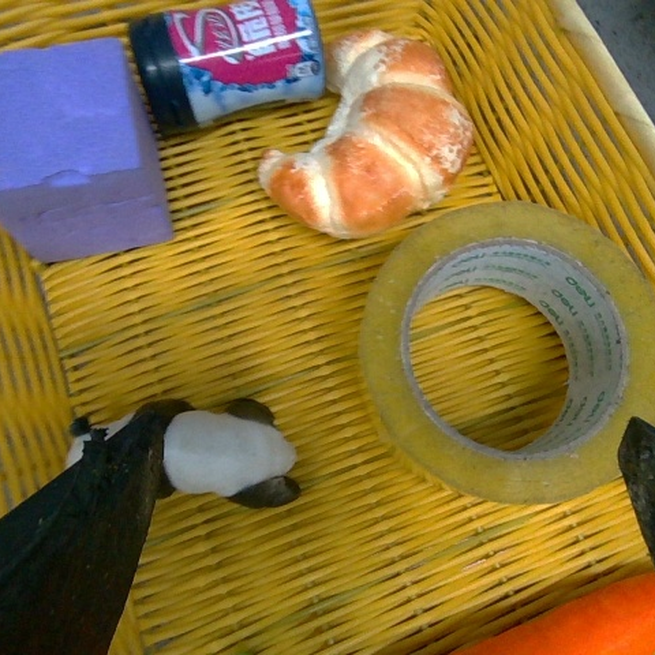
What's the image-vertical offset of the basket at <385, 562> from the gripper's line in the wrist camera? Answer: 12.2 cm down.
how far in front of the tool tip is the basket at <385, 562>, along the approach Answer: About 6.5 cm, forward only.
